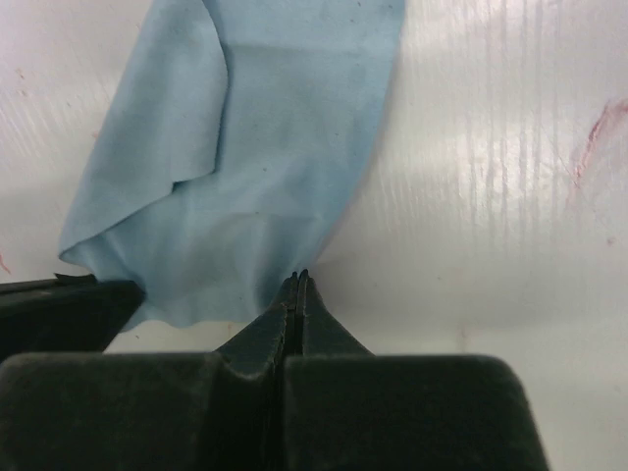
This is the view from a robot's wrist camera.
Could you estimate how far the surface at [505, 268] is from the camera? In cm, please. Answer in JSON. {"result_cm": 13.4}
Estimate depth: the surface at [150, 230]. In cm, please. Answer in JSON. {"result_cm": 14.8}
Range to the surface at [373, 41]? In cm, please. Answer in JSON. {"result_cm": 11.4}
Distance from camera to the surface at [407, 328] minus distance to the surface at [182, 437]: what is it? In cm, please. Answer in JSON. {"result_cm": 12.0}
Looking at this photo, what's the depth of the surface at [566, 292]? In cm, please. Answer in JSON. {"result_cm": 13.3}
Tell me how far into the scene the surface at [269, 19] sits, measured from the camera. In cm, please. Answer in JSON. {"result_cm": 11.6}
Length of the straight line joining the surface at [182, 437] and the surface at [373, 41]? In cm, please. Answer in JSON. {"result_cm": 11.5}
